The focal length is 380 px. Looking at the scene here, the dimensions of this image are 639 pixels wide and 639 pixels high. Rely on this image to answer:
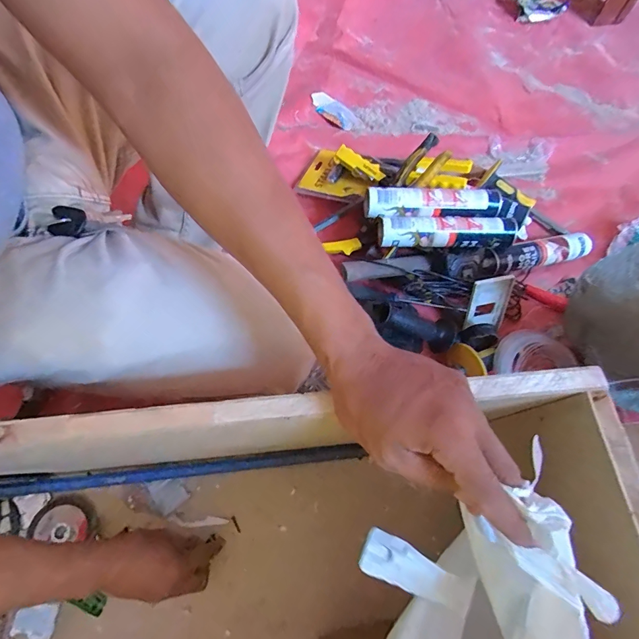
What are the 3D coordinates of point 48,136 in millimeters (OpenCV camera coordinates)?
(-248, -167, 348)

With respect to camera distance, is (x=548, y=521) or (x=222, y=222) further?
(x=222, y=222)

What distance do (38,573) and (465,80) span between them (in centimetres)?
112.3

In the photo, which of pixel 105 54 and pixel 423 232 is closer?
pixel 105 54

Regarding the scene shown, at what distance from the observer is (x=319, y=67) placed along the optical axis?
3.023 ft

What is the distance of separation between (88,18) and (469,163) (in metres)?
0.655

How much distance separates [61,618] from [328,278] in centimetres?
57.6

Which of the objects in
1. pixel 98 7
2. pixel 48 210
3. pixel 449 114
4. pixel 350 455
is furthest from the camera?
pixel 449 114

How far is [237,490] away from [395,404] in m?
0.403

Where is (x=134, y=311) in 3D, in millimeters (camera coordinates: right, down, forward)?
(-153, -6, 316)

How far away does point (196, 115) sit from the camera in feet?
0.790

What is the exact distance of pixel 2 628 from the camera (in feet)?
1.538

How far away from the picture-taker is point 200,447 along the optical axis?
0.555 m

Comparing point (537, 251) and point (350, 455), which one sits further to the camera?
point (537, 251)

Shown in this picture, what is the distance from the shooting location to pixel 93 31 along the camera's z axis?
209mm

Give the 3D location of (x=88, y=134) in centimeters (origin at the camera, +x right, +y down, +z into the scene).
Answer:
(-23.1, -18.5, 38.1)

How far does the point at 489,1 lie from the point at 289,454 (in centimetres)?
120.6

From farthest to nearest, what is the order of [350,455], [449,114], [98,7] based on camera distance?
[449,114], [350,455], [98,7]

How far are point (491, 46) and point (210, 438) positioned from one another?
1.073 meters

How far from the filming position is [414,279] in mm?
603

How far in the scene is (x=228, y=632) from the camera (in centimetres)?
49.1

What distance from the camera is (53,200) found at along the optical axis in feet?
1.152

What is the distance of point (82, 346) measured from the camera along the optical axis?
12.16 inches
